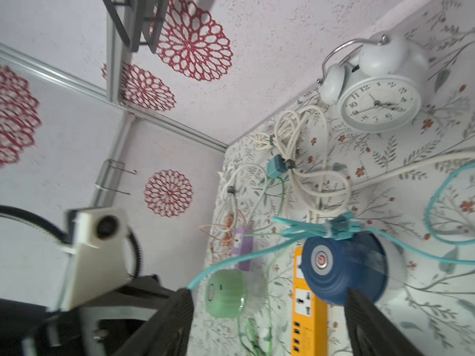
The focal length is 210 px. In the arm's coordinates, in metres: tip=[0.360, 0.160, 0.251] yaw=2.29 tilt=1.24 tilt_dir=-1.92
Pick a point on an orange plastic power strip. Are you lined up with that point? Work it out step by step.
Orange plastic power strip: at (309, 309)
Spot straight below the gripper: (461, 307)
Offset right in the image ~ -0.183 m
Offset up in the image ~ -0.003 m
Image right, in the arm's axes = (cos(yaw), sin(yaw)) = (cos(2.29), sin(2.29)) = (-0.659, 0.752)
Image up, in the arm's axes = (-sin(yaw), cos(yaw)) = (-0.752, -0.659)
Move = offset right * image right + offset up * image up = -0.183 * (-0.659, 0.752) + (-0.003) * (-0.752, -0.659) = (0.123, -0.136) m
Target = tip + move = (0.360, 0.160) + (0.123, -0.136) = (0.483, 0.024) m
Length of the move = sqrt(0.123**2 + (-0.136)**2) = 0.183 m
Lined up (within 0.02 m)? 0.183 >= 0.02, so no
